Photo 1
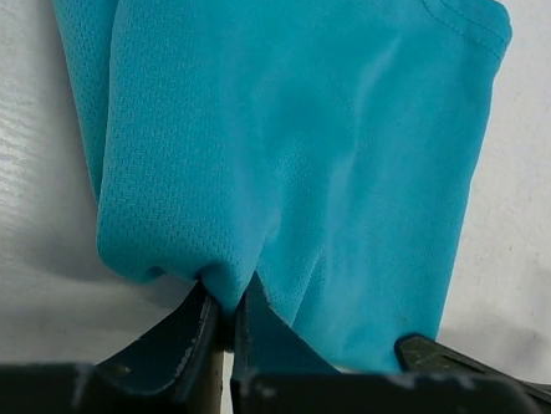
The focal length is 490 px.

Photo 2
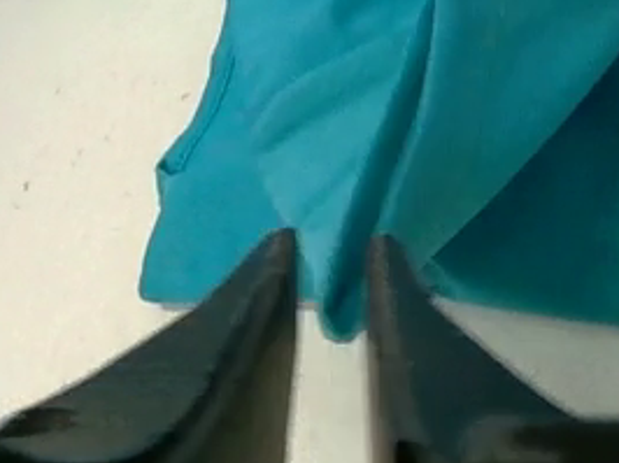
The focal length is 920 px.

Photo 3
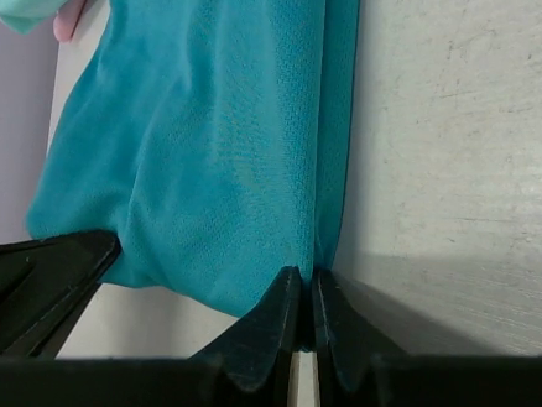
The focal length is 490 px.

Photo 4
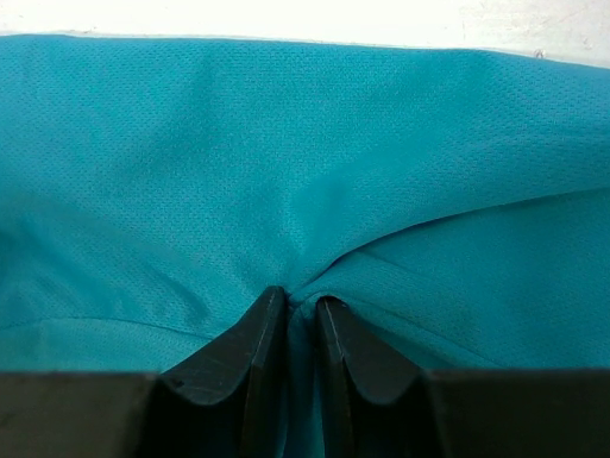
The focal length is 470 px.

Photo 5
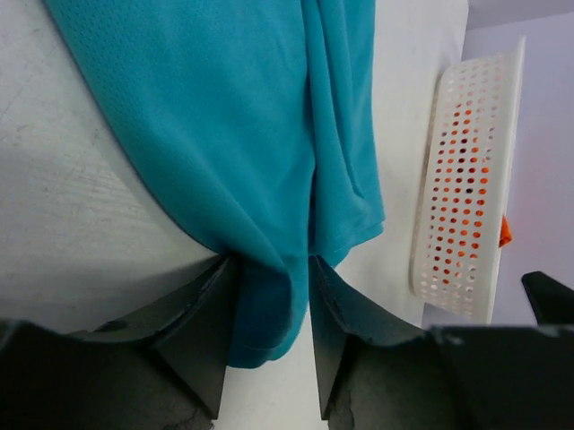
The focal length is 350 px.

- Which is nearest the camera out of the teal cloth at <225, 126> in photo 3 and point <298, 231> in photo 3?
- Looks like point <298, 231> in photo 3.
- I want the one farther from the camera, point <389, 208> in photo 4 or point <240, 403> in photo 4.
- Point <389, 208> in photo 4.
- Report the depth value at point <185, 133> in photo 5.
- Its depth is about 11.3 centimetres.
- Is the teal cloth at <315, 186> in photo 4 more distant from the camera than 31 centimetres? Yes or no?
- No.
